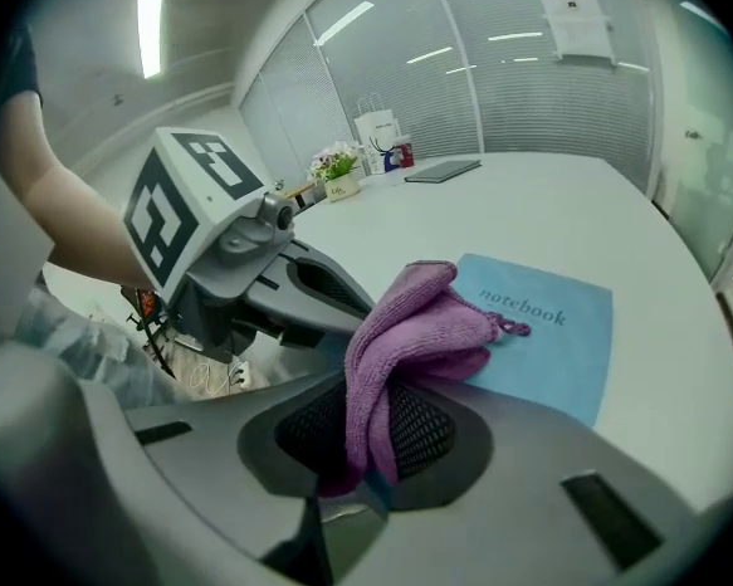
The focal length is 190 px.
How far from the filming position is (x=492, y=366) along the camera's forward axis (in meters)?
0.107

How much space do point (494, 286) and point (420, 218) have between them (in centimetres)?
21.2

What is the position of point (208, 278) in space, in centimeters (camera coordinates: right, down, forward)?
(-7.4, -0.6, 7.4)

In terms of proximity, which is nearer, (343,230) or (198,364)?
(343,230)

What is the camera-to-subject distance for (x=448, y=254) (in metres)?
0.216

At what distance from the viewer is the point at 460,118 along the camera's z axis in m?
0.885

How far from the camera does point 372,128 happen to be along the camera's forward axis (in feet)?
2.257

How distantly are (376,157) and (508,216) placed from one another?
0.785 m

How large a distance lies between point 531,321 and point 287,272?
178mm

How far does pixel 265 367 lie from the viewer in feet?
0.617

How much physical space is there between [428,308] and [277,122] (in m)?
3.146

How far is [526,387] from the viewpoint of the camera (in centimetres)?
8.8

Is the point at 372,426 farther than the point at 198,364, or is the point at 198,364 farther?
the point at 198,364

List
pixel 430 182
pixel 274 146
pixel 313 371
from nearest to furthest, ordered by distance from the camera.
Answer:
pixel 313 371 → pixel 430 182 → pixel 274 146

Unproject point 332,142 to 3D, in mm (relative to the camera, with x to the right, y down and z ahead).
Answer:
(-362, -1572, 1641)

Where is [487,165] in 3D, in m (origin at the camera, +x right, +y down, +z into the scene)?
(0.392, -0.408, 0.474)

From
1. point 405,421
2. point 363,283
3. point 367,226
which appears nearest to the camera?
point 405,421

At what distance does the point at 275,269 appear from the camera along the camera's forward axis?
117mm

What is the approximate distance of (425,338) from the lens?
0.085 meters

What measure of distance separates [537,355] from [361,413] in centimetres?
11.6

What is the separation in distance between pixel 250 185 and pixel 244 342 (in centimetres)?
11.8

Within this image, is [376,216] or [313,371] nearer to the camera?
[313,371]

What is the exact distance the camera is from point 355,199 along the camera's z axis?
57.9 centimetres
